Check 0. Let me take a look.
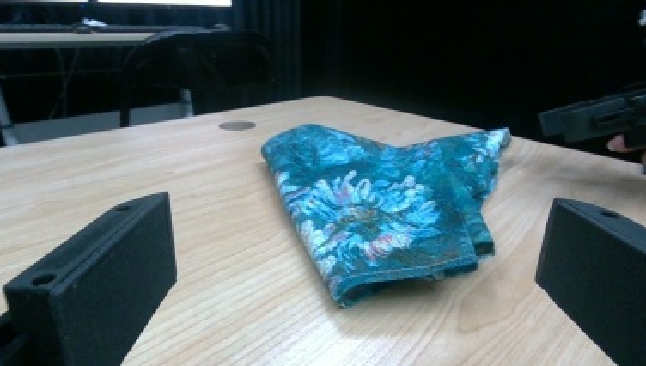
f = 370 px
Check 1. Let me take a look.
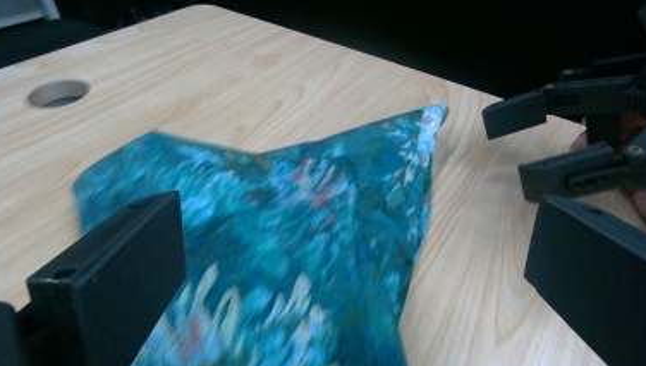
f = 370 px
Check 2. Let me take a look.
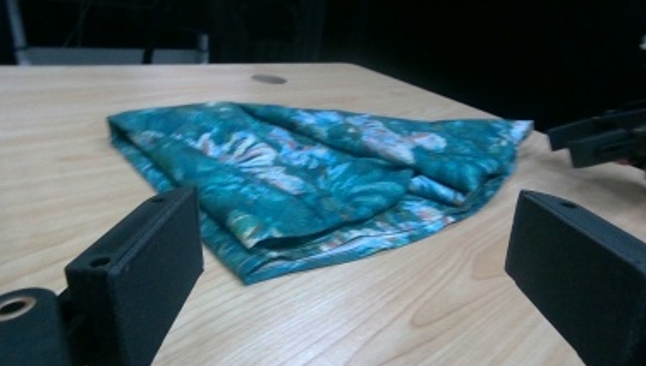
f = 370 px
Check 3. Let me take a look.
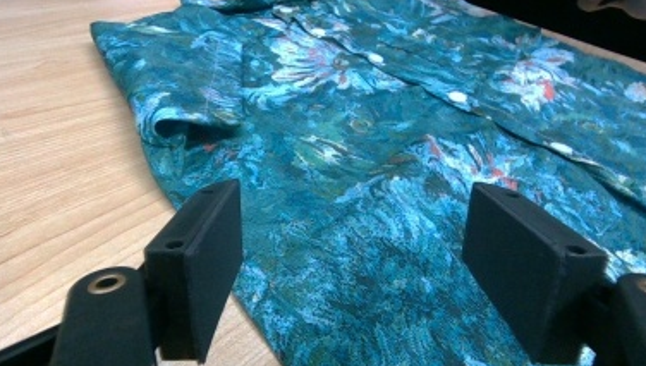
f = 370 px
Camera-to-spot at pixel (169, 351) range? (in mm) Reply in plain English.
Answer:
Approximately 70 millimetres.
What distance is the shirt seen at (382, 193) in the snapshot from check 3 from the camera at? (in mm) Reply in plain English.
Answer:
About 179 millimetres from the camera.
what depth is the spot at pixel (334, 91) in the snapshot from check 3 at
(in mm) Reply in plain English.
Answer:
It's about 256 millimetres away.
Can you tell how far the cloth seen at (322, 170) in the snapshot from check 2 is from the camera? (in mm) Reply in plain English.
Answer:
282 millimetres, roughly.
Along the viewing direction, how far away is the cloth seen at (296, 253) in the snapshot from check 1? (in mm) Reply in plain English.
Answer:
Somewhere near 177 millimetres.
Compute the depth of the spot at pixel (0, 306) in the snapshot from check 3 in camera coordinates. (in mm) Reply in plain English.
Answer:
It's roughly 120 millimetres from the lens.
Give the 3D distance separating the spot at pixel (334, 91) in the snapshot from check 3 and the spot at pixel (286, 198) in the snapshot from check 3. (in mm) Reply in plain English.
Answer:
112 millimetres or so.
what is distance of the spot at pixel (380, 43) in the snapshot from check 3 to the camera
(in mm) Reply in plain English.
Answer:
Close to 335 millimetres.
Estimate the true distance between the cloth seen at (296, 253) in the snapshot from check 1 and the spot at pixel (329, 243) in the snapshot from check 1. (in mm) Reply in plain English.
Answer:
Roughly 16 millimetres.
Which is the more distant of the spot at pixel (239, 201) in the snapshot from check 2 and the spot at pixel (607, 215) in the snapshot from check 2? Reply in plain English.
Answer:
It would be the spot at pixel (607, 215) in the snapshot from check 2.
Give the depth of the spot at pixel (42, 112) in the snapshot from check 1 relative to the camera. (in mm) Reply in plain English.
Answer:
About 299 millimetres.
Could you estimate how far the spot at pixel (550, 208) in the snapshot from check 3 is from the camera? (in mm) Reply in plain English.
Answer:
Around 190 millimetres.
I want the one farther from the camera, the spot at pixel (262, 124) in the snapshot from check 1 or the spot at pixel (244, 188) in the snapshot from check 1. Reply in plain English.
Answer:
It's the spot at pixel (262, 124) in the snapshot from check 1.
